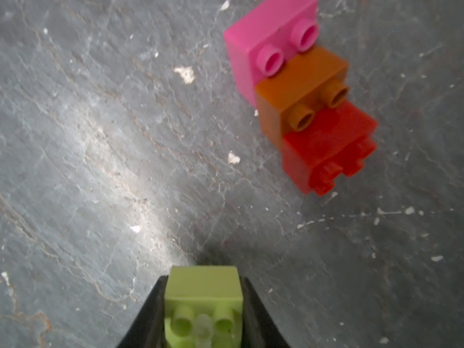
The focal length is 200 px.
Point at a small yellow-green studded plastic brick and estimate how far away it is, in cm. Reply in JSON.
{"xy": [204, 300], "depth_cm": 7.6}
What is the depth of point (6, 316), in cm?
12.9
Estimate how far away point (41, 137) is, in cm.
11.4
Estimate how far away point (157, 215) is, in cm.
12.0
